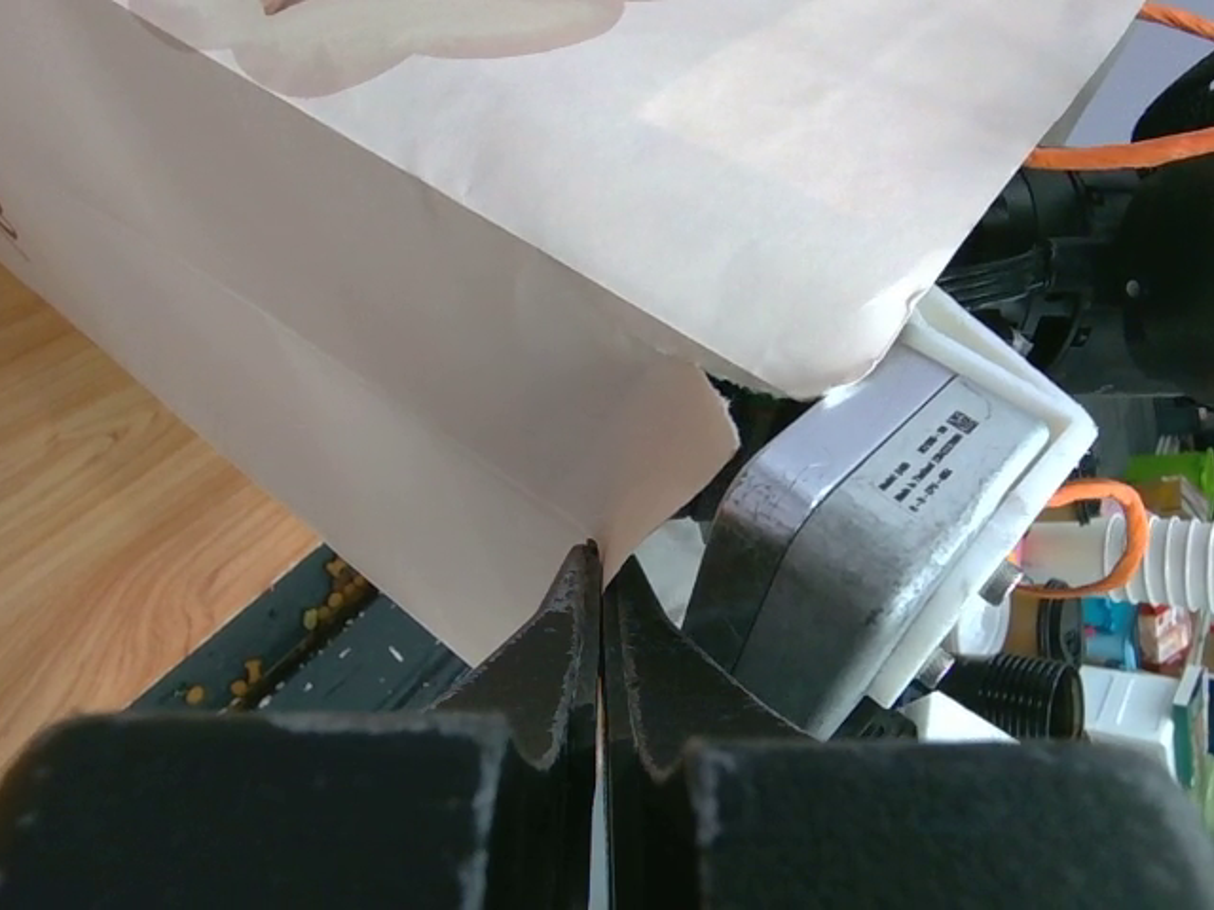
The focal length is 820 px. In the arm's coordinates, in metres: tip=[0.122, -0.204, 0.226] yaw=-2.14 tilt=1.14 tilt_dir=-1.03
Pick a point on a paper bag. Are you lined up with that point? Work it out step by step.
Paper bag: at (414, 222)
Spot straight below the gripper: (194, 527)
Error right in the picture ≈ -0.041 m, after correcting for the viewing angle (in raw pixels, the point is right of the landing spot)
Error up in the picture ≈ 0.052 m
Picture right, in the arm's axes = (cos(yaw), sin(yaw)) = (cos(-2.14), sin(-2.14)) = (-0.539, -0.842)
Picture up, in the arm's axes = (-sin(yaw), cos(yaw)) = (0.842, -0.539)
Move = error right * picture right + error up * picture up = -0.041 * (-0.539, -0.842) + 0.052 * (0.842, -0.539) = (0.066, 0.006) m
Target = tip + move = (0.122, -0.204) + (0.066, 0.006) = (0.188, -0.198) m
Length of the move = sqrt(0.066^2 + 0.006^2) = 0.066 m
Lined up (within 0.02 m)? 0.066 >= 0.02, so no
